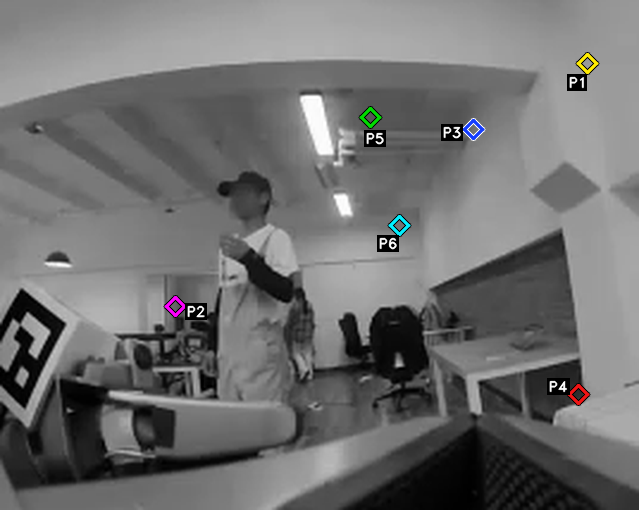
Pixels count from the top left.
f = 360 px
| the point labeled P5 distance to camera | 3.84 m |
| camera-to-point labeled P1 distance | 1.17 m |
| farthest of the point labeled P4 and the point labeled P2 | the point labeled P2 |
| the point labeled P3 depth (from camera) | 3.18 m |
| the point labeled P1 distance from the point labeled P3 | 2.06 m |
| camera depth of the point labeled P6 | 6.43 m |
